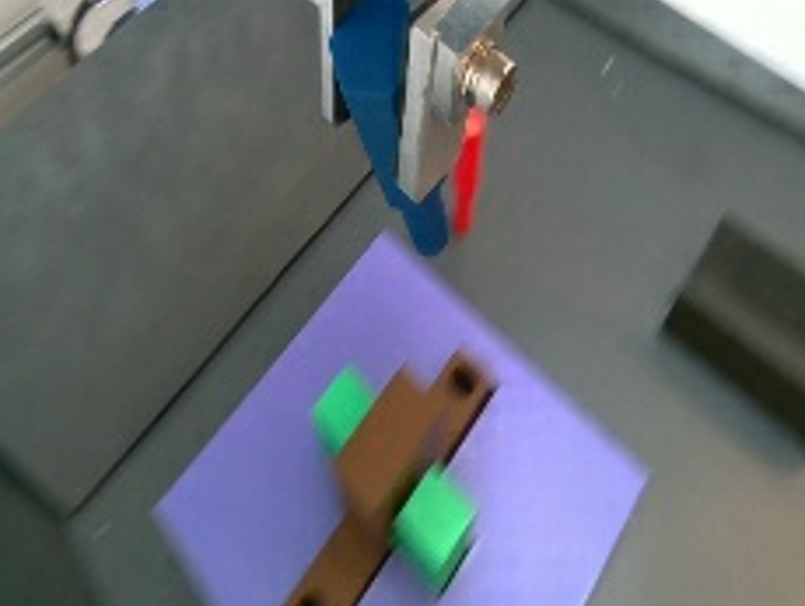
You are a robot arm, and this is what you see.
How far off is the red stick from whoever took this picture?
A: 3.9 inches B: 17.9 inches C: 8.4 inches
B

